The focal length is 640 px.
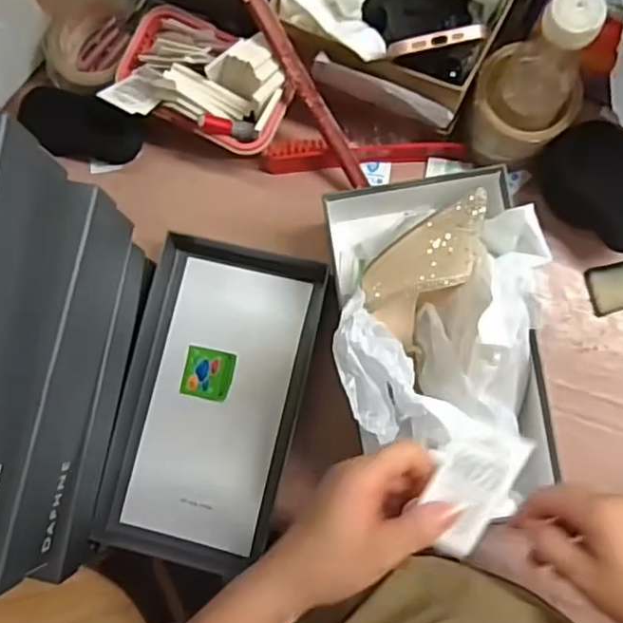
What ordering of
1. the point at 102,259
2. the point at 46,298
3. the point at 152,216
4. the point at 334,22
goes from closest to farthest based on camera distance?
the point at 46,298
the point at 102,259
the point at 334,22
the point at 152,216

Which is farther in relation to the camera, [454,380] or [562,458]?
[562,458]

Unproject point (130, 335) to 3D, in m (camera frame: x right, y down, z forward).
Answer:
(-0.168, 0.023, 0.584)

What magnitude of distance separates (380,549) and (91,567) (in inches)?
18.92

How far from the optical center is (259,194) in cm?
67.1

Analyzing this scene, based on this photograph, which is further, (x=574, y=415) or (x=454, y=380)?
(x=574, y=415)

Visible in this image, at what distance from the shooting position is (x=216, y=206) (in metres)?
0.66

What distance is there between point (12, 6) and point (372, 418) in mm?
521

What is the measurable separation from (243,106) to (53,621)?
588mm

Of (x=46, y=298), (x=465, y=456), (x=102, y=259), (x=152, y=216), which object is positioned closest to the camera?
(x=465, y=456)

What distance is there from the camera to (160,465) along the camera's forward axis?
0.62 metres

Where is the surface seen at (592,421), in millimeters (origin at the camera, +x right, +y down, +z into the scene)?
(264, 104, 609)

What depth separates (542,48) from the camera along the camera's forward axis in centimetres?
53.1

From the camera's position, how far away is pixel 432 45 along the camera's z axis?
51.1cm

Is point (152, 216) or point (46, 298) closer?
point (46, 298)

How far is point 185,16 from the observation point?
0.63 meters

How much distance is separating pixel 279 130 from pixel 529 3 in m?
0.24

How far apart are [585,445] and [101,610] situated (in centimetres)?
54.7

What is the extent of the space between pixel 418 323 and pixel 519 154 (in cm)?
18.6

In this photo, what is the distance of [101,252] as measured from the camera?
0.49 m

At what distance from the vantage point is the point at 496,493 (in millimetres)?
379

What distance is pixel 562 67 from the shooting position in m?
0.54

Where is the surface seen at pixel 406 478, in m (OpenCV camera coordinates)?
(0.060, 0.105, 0.396)
